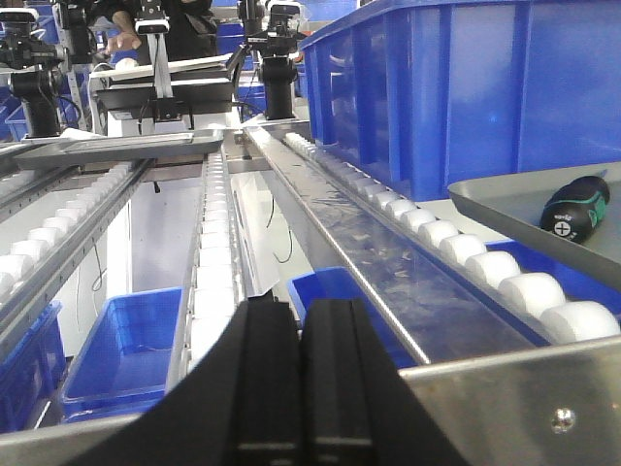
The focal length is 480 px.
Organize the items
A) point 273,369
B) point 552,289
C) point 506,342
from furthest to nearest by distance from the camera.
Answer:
point 552,289, point 506,342, point 273,369

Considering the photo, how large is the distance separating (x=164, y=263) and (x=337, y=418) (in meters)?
1.44

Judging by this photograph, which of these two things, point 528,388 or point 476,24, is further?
point 476,24

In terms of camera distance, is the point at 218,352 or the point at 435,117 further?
the point at 435,117

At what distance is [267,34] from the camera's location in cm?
109.6

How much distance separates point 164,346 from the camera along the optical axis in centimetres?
119.5

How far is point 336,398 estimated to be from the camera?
0.08 metres

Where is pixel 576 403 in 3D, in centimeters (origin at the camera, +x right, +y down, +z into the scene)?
(8.6, 5.9, 15.0)

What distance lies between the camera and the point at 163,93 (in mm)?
1242

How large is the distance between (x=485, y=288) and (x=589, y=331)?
0.06m

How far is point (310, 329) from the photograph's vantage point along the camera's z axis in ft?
0.32

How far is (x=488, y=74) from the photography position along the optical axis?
0.39m

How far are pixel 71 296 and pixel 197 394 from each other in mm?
1397

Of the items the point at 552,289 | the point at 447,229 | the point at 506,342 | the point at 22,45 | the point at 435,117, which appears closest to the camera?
the point at 506,342

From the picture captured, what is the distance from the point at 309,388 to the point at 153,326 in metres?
1.18

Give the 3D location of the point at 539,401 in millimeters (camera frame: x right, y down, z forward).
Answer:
(73, 58, 147)

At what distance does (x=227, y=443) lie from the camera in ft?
0.21

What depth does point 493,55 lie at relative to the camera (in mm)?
386

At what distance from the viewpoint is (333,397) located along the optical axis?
7.7cm

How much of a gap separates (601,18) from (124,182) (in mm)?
603

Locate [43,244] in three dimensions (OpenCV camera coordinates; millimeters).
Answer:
(-207, 25, 386)

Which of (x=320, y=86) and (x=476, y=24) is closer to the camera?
(x=476, y=24)

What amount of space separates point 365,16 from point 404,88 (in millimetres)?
86
